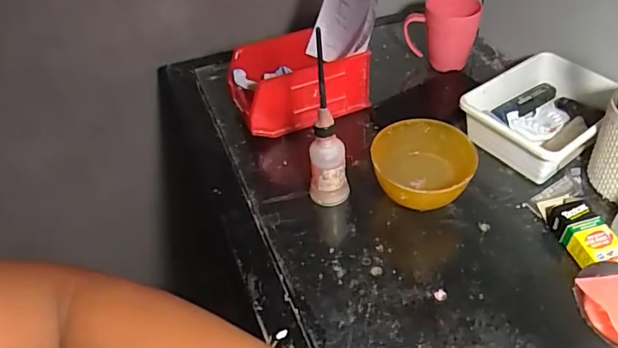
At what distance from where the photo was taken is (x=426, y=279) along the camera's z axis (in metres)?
0.467

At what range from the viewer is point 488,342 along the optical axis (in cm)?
42.0

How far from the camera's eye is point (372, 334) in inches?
17.13

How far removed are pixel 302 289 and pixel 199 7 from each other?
1.788 ft

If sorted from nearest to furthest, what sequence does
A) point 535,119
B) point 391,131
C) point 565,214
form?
point 565,214 < point 391,131 < point 535,119

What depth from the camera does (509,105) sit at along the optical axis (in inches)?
23.72

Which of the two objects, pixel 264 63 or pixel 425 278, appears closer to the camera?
pixel 425 278

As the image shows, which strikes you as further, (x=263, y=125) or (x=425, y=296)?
(x=263, y=125)

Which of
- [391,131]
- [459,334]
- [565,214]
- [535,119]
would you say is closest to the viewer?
[459,334]

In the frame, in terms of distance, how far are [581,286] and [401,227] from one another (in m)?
0.210

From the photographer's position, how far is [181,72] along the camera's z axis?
29.41 inches

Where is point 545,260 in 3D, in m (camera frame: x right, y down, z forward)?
(0.235, 0.086, 0.467)

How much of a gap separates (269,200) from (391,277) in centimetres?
16.5

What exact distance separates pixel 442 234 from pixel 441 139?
4.26 inches

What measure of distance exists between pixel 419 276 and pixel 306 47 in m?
0.336

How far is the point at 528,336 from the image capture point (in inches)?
16.46

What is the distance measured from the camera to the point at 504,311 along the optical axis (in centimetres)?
43.5

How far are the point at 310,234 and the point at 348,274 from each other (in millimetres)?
65

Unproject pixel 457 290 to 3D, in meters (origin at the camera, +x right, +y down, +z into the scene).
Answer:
(0.139, 0.109, 0.452)

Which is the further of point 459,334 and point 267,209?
point 267,209

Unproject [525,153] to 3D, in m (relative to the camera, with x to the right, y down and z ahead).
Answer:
(0.241, -0.023, 0.519)

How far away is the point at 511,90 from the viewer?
613 millimetres

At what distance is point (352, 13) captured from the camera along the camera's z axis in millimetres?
602
